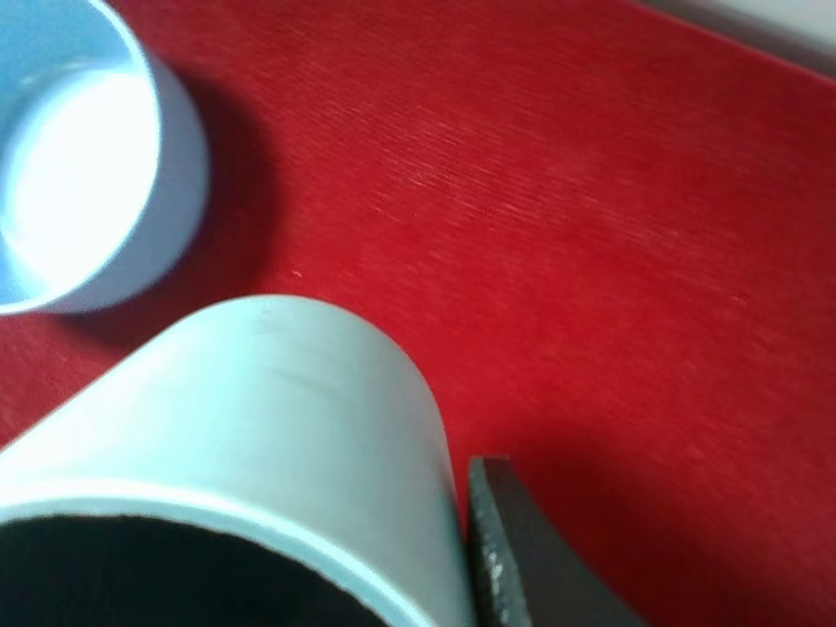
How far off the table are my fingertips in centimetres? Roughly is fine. roughly 16 centimeters
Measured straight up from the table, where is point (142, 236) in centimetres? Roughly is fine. roughly 5 centimeters
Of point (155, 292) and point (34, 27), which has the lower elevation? point (155, 292)
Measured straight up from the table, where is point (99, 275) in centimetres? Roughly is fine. roughly 5 centimeters
